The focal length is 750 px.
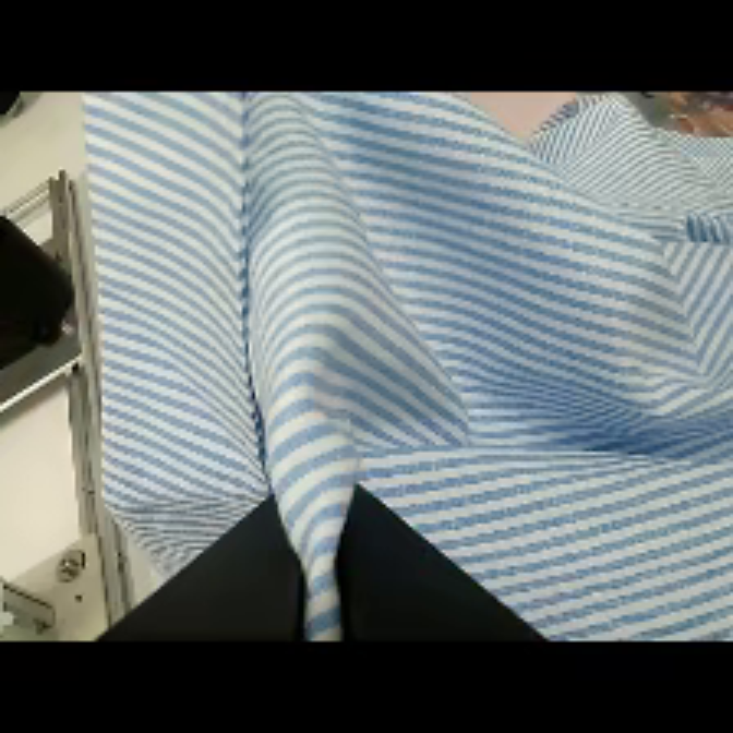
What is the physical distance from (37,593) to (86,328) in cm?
22.6

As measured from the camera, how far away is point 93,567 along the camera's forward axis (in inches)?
19.01

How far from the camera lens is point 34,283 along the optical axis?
2.026 ft

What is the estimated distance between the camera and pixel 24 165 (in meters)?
0.845

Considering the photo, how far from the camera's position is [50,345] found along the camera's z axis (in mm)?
625

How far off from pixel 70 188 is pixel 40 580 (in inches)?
17.40

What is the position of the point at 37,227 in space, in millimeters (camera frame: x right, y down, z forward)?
(-281, -180, 752)

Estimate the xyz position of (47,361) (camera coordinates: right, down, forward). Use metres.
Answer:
(-0.218, -0.037, 0.605)

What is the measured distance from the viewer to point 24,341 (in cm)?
61.7

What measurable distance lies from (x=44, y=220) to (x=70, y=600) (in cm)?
43.0

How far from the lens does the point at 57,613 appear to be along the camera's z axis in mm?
477

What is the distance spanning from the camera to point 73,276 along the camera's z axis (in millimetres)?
668

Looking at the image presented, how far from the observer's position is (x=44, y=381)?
598 millimetres

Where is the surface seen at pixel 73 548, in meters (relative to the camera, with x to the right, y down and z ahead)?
(-0.163, 0.094, 0.501)

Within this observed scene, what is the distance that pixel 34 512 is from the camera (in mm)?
533
